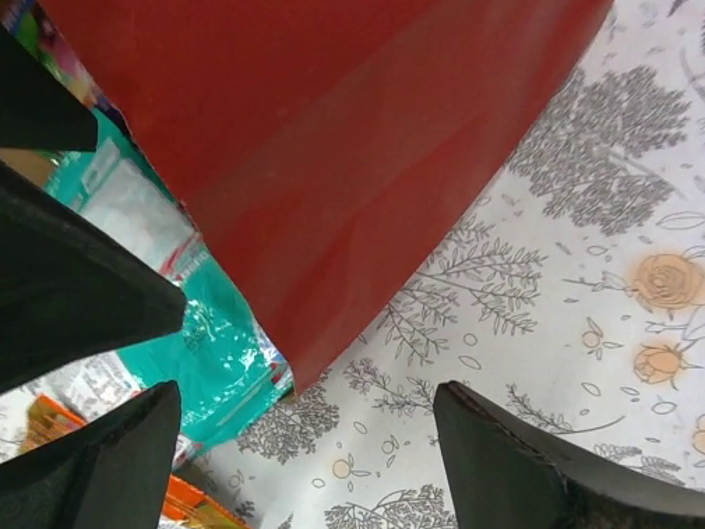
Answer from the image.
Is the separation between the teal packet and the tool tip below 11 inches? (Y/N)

Y.

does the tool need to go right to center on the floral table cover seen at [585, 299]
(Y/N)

Y.

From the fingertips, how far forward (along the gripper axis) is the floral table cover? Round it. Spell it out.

Four inches.

